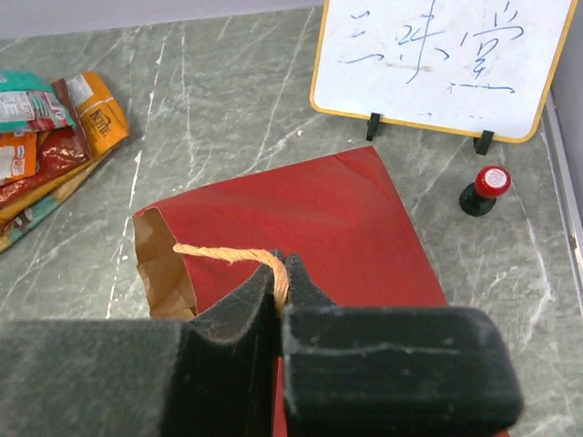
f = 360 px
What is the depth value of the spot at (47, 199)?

56.0 cm

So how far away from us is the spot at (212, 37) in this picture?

63.3 cm

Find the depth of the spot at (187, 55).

62.8 cm

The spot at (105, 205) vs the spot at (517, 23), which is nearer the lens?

The spot at (517, 23)

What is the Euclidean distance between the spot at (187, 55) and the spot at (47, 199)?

33.2 cm

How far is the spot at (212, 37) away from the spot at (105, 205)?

34.5 cm

